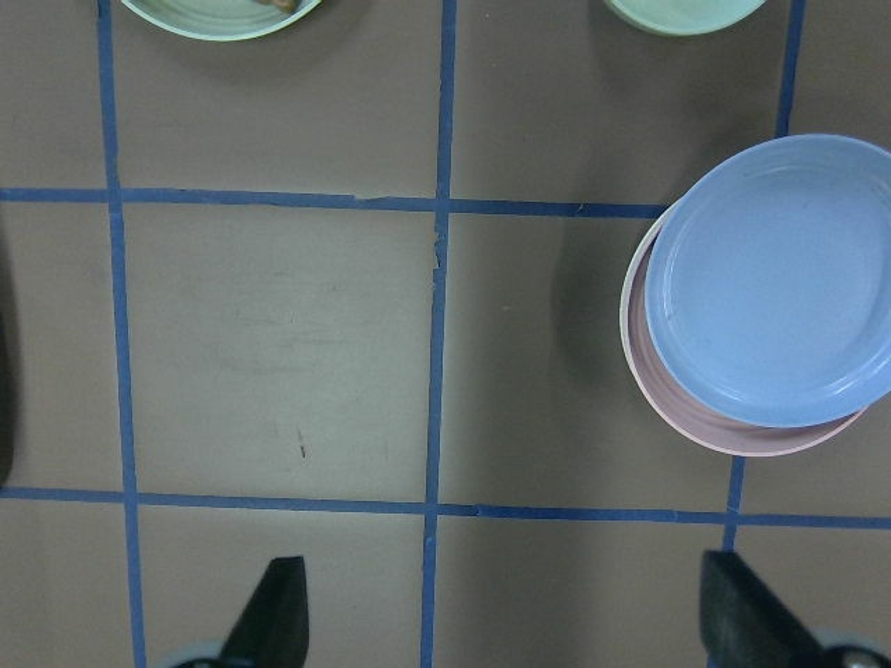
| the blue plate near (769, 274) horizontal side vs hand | right |
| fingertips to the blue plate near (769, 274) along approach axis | 32 cm |
